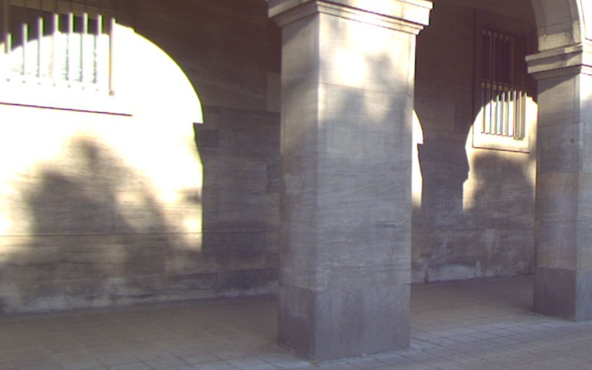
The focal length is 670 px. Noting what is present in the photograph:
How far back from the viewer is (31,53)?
8.51 metres

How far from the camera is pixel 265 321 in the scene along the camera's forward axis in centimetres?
761

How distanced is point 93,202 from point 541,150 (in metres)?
5.61

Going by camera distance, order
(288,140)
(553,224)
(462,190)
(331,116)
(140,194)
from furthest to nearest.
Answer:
(462,190), (140,194), (553,224), (288,140), (331,116)

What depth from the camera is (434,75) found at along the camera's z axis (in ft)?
36.8

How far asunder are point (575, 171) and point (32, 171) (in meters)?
6.40

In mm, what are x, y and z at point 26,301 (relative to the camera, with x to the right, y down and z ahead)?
(-2965, 1278, 8170)

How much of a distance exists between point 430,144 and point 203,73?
3.99 meters

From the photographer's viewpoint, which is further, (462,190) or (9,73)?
(462,190)

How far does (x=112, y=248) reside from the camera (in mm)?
8634

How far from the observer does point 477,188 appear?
11695mm

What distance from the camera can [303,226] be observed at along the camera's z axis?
6267mm

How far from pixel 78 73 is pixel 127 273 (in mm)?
2404

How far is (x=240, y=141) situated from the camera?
9.48 metres

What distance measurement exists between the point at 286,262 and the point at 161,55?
3.69 meters

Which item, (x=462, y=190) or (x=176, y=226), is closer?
(x=176, y=226)

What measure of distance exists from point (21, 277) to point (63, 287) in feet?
1.45

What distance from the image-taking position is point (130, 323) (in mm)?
7578

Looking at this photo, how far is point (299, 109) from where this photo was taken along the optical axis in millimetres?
6353

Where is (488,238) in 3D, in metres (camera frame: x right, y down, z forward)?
(3.49, 0.93, 11.82)

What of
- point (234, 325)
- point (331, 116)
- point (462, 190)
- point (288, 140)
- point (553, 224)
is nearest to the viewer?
point (331, 116)

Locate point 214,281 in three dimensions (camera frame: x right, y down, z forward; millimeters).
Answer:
(-1047, 1241, 9236)

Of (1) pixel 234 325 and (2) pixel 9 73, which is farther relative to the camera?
(2) pixel 9 73
